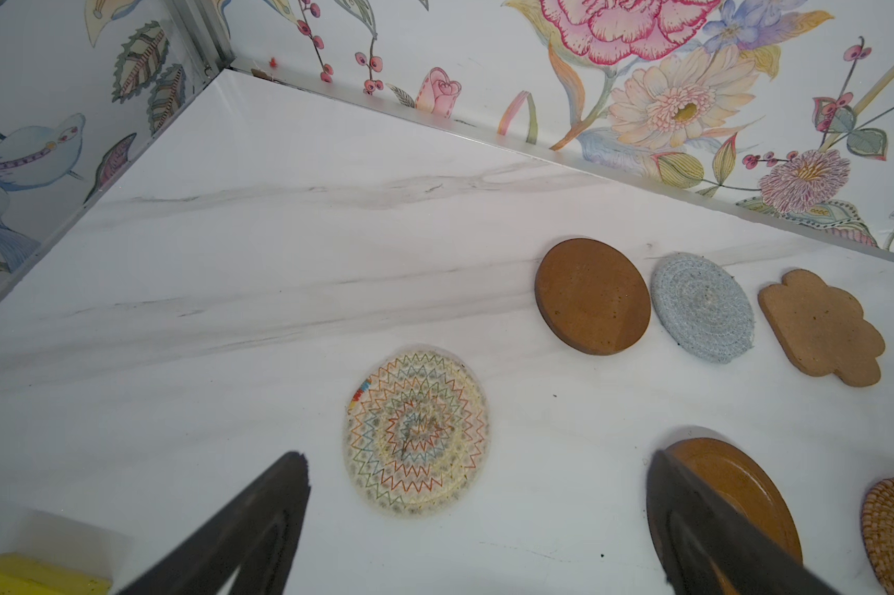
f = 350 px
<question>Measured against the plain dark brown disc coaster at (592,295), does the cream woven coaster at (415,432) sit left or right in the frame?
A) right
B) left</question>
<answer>B</answer>
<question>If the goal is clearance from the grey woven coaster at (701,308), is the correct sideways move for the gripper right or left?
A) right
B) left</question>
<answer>B</answer>
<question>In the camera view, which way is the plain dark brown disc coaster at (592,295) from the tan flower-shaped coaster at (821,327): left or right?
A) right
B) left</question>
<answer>B</answer>
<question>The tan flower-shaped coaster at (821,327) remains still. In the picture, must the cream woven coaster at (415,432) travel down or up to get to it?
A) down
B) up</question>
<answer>B</answer>
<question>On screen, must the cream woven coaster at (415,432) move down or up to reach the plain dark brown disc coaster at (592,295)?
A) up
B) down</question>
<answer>A</answer>
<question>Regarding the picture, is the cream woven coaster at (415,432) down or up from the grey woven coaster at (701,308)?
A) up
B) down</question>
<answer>B</answer>
